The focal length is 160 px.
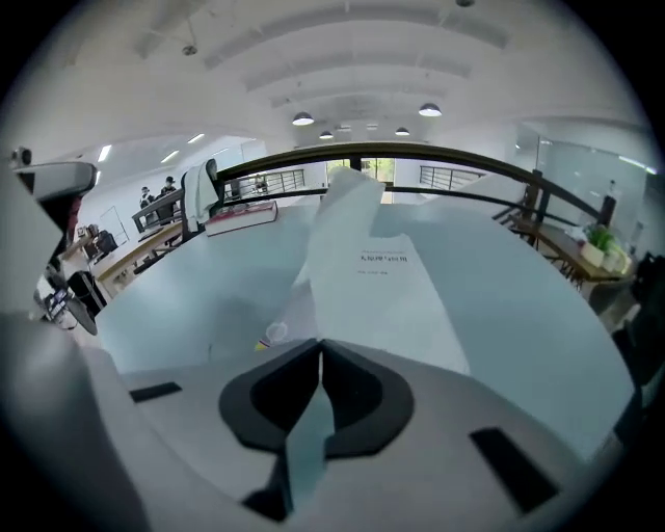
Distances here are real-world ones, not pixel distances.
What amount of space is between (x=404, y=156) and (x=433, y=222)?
1.675 feet

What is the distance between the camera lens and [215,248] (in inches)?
15.97

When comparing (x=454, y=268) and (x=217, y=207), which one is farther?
(x=217, y=207)

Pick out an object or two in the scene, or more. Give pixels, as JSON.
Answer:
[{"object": "white printed page", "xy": [379, 282]}]

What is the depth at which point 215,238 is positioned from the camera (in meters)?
0.481

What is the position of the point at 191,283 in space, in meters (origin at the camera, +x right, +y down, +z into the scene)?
(-0.287, 0.039, 0.276)

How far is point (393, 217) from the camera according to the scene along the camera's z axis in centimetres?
46.2

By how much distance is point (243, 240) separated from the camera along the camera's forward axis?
0.425 m

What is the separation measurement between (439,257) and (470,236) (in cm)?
18.9

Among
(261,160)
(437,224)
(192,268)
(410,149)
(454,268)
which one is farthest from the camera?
(261,160)

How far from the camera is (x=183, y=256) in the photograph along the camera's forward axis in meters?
0.403

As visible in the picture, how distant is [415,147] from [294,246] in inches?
32.08

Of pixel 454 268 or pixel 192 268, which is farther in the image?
pixel 192 268

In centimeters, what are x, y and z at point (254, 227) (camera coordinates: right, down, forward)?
(-24.9, -13.3, 51.5)

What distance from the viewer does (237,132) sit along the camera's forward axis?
3158 mm

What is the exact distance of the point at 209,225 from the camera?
49.5 cm

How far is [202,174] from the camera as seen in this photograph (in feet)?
2.424

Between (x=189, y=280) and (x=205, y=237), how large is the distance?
0.306 metres
